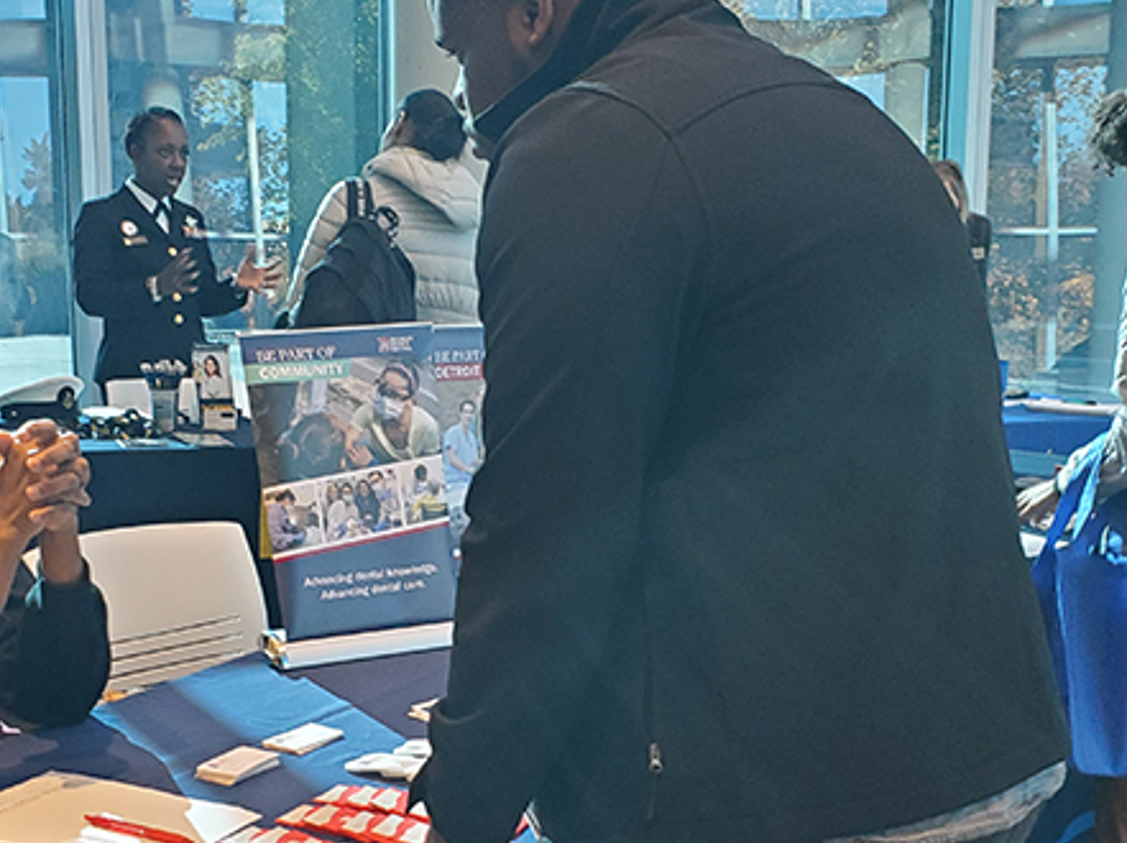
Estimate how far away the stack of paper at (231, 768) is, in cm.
154.1
